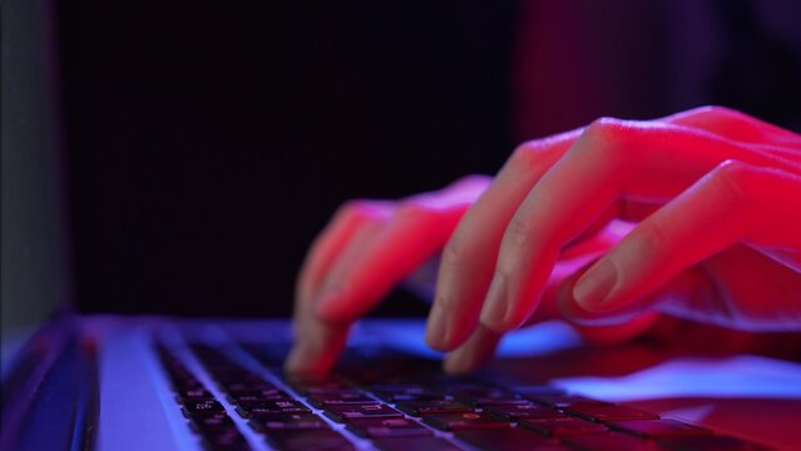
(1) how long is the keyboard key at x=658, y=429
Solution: 17 mm
